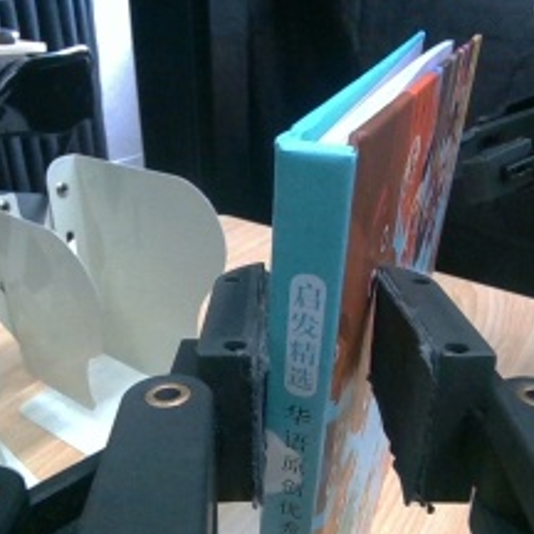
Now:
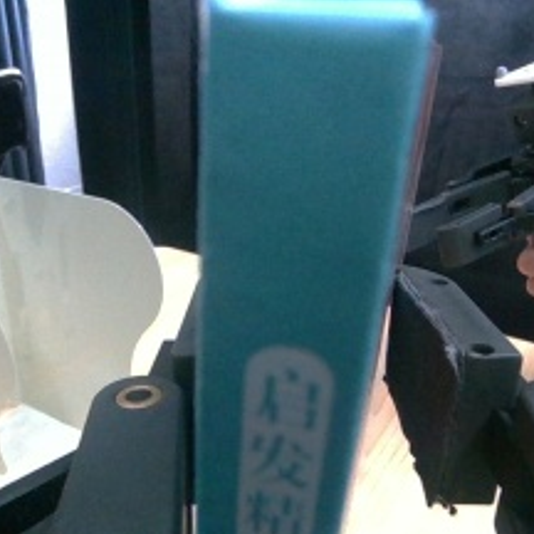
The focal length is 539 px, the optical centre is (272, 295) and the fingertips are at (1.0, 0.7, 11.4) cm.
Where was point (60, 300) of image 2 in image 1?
[135, 263]
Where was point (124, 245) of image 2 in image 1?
[191, 215]
